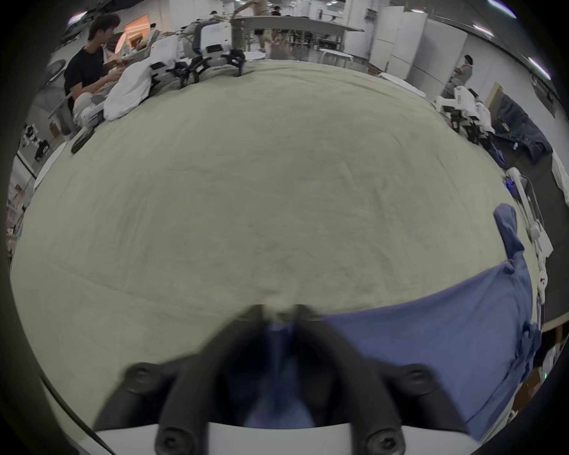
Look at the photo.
Query: Give the depth of the point at <188, 109> relative to the camera.
Result: 241 mm
Query: what is distance of the point at <342, 105> to the camera
Result: 265 mm
Query: I'm trying to tell which is farther from the camera, the point at <250, 125> or the point at <275, 86>.
Result: The point at <275, 86>
Query: what's the real distance the point at <342, 105> to the point at <188, 109>
Result: 280 mm
Query: Tell me the distance from the viewpoint to the point at <258, 166>.
Result: 170 mm
Query: So how far away from us is the point at <230, 353> in this picture?
Result: 59 mm
Query: How far does the camera sit from the point at <353, 167>?
Result: 179 mm
